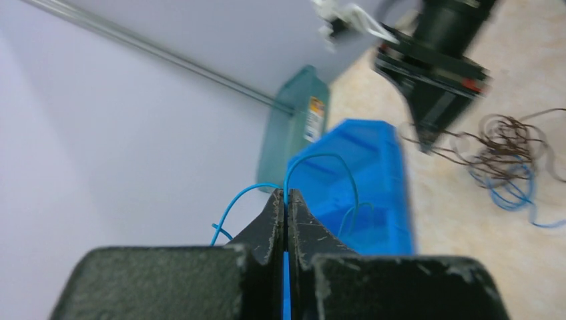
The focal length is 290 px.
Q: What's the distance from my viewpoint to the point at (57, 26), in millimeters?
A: 756
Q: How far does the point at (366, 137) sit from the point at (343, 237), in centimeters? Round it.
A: 21
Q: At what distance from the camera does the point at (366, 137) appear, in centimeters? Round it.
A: 54
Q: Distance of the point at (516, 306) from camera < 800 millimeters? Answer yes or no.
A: yes
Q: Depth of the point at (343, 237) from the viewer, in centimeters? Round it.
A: 59
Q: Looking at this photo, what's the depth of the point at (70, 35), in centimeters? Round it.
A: 76
